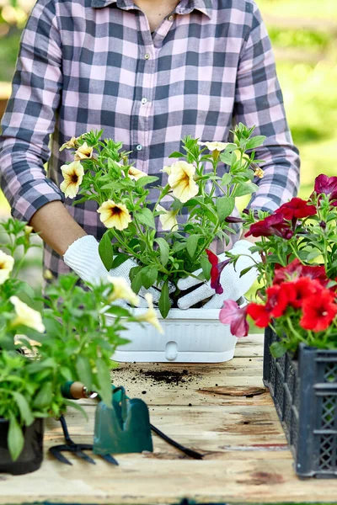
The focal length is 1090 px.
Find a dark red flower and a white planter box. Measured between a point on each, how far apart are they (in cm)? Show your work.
Dark red flower: at (216, 271), depth ≈ 160.5 cm
White planter box: at (179, 339), depth ≈ 173.2 cm
Gap across the image ≈ 12.3 cm
Depth gap = 173.2 − 160.5 = 12.7 cm
Straight-line distance = √(gap across the image² + depth gap²) = √(12.3² + 12.7²) = 17.7 cm
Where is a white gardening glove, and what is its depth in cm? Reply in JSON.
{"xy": [96, 268], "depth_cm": 180.5}
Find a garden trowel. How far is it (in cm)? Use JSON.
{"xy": [122, 426], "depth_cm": 145.1}
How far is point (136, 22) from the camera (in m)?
2.08
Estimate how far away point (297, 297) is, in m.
1.40
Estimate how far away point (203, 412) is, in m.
1.58
